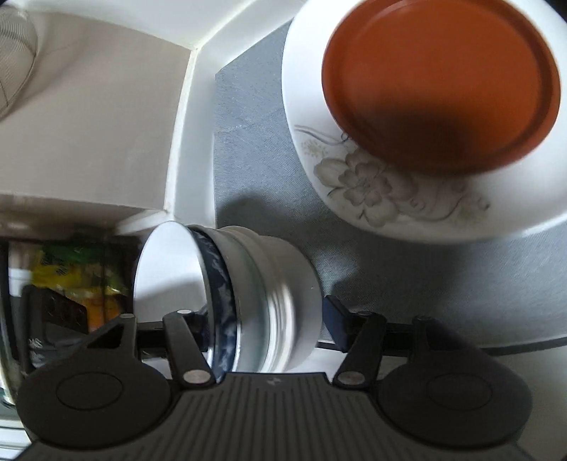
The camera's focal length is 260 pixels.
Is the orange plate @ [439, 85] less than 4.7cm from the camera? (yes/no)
No.
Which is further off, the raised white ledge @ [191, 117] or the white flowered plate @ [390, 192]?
The raised white ledge.
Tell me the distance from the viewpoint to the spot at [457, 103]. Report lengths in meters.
0.107m.
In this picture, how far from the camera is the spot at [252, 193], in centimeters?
22.9cm.
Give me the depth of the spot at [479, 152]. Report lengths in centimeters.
10.0cm.
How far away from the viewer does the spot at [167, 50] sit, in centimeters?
24.6cm.
